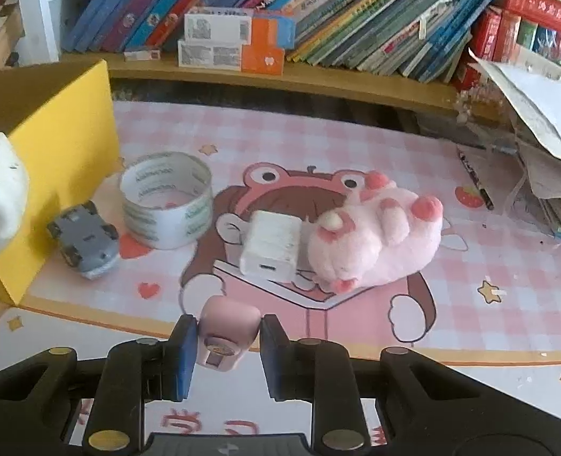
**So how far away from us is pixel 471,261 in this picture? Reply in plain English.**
It's roughly 13.9 inches from the lens.

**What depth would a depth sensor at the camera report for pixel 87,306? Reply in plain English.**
Pixel 87,306 sits about 10.8 inches away.

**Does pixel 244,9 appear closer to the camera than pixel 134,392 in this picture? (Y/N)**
N.

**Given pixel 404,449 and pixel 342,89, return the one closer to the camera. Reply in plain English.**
Should be pixel 404,449.

